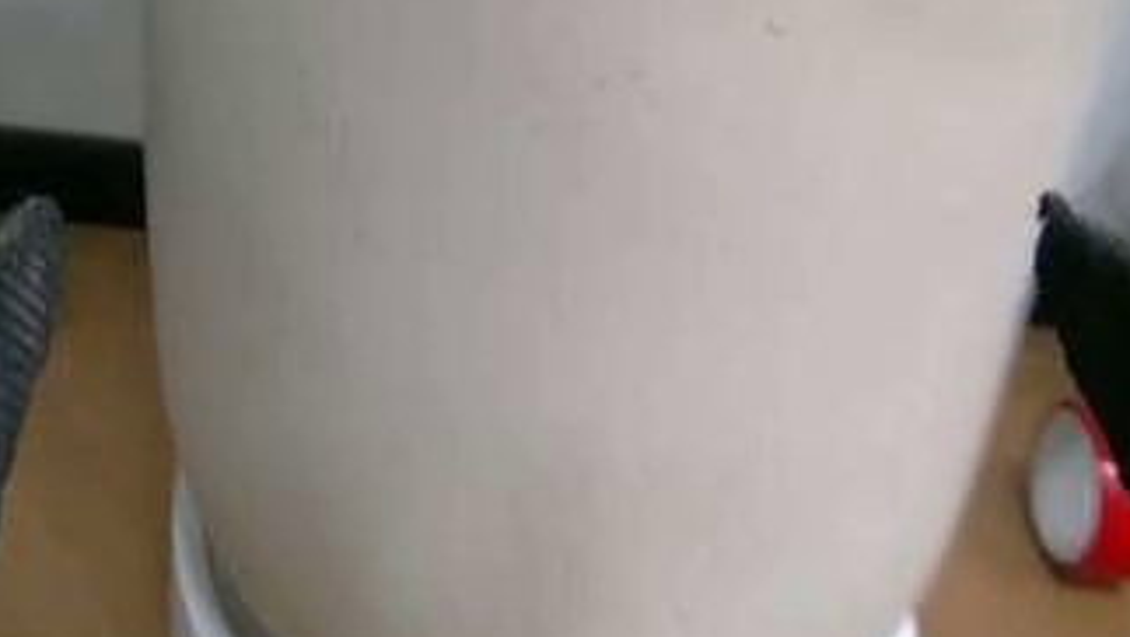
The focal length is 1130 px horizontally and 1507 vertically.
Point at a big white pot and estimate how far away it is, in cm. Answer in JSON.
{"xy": [666, 75], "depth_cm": 30.6}
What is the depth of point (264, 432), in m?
0.419
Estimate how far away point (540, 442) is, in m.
0.357
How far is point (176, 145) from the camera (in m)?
0.429
